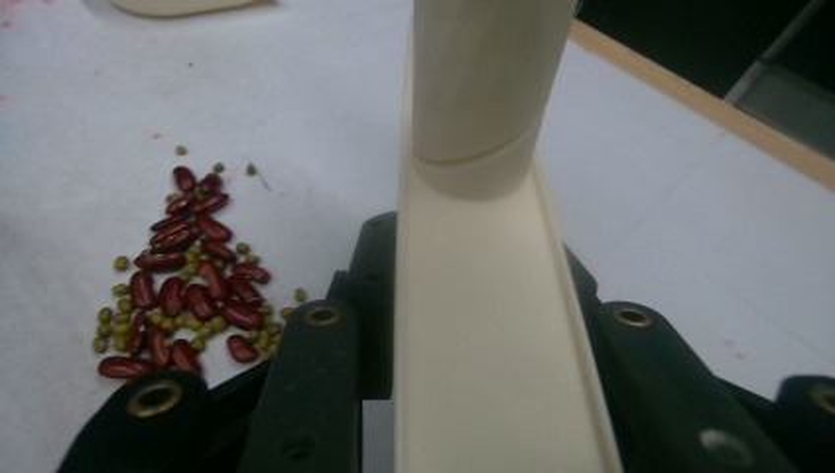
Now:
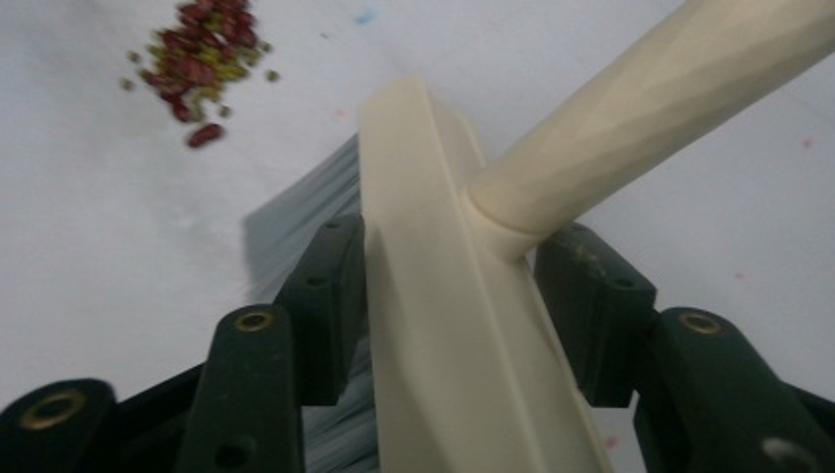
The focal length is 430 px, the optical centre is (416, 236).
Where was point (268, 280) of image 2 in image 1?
out of view
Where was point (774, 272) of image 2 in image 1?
out of view
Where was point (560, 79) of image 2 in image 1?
hidden
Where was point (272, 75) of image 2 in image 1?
hidden
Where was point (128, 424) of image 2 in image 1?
on the gripper
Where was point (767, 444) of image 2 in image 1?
on the gripper
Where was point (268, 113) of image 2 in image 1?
hidden
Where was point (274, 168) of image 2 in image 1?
out of view
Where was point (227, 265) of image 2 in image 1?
out of view
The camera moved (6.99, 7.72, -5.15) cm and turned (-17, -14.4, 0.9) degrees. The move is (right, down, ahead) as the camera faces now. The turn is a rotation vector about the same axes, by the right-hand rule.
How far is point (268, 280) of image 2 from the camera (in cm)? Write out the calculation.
Match in image 1: out of view, so can't triangulate
Depth ~ 16.8 cm
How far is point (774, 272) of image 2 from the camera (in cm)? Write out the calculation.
Match in image 1: out of view, so can't triangulate
Depth ~ 16.2 cm
